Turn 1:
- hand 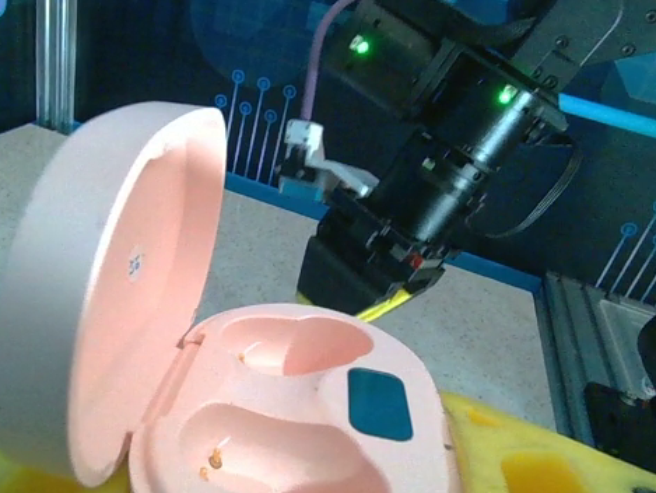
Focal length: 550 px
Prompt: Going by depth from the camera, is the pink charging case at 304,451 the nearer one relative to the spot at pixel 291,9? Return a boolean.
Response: True

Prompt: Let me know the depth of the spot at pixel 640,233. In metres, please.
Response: 0.666m.

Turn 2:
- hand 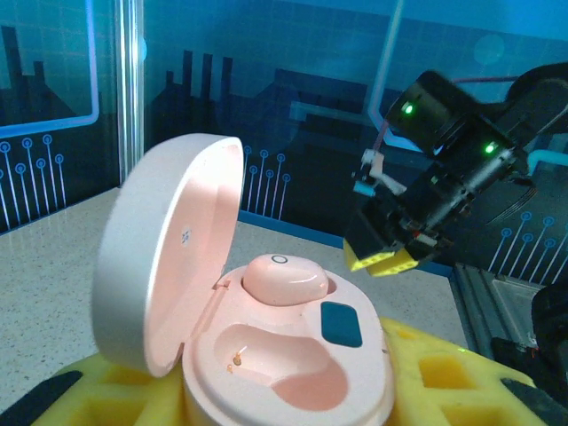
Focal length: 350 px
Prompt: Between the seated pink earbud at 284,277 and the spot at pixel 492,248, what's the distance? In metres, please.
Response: 0.677m.

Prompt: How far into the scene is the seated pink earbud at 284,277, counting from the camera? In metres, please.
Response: 0.092m.

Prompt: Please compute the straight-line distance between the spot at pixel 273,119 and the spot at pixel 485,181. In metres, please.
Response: 0.437m.

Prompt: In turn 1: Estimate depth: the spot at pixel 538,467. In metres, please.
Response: 0.070m.

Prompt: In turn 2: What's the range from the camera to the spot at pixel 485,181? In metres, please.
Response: 0.325m.

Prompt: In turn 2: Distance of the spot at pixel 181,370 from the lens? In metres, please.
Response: 0.070m.

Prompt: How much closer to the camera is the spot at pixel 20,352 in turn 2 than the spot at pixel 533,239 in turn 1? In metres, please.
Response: 0.350m.

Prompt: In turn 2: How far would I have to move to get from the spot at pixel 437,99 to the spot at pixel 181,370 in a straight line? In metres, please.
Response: 0.343m.

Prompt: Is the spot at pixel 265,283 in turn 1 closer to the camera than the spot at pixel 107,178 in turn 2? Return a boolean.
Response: True

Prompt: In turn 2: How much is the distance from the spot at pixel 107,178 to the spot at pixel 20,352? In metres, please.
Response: 0.475m.

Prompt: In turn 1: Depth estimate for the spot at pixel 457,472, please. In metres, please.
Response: 0.067m.

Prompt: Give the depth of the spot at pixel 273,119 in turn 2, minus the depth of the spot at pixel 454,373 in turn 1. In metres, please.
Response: 0.180m.

